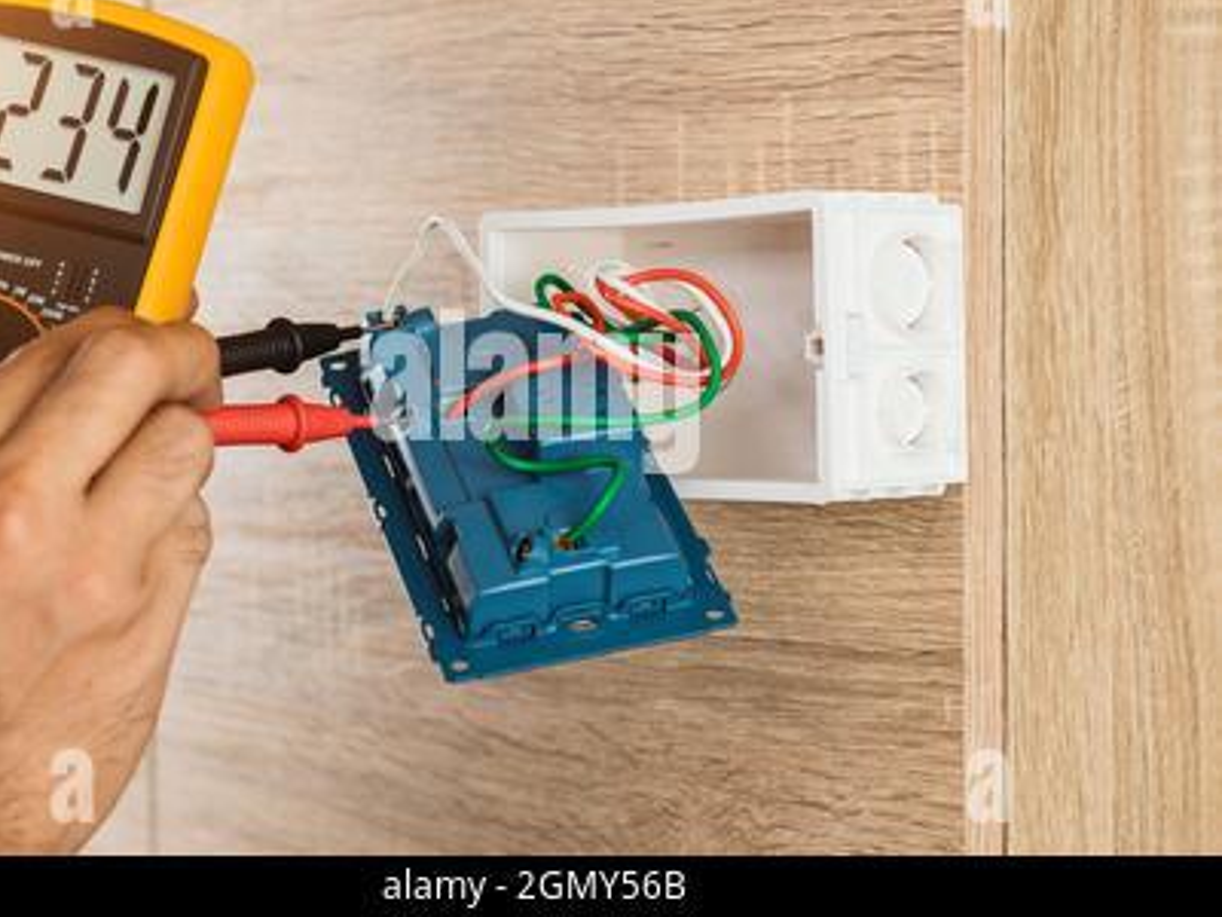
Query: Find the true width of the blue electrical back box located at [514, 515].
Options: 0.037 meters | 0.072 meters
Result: 0.072 meters
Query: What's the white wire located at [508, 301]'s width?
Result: 0.003 meters.
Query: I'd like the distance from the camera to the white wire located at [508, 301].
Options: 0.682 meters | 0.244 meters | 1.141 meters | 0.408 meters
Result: 0.682 meters
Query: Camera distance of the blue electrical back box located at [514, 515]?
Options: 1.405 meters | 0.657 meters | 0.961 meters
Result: 0.657 meters
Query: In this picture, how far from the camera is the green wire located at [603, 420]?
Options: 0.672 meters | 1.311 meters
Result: 0.672 meters
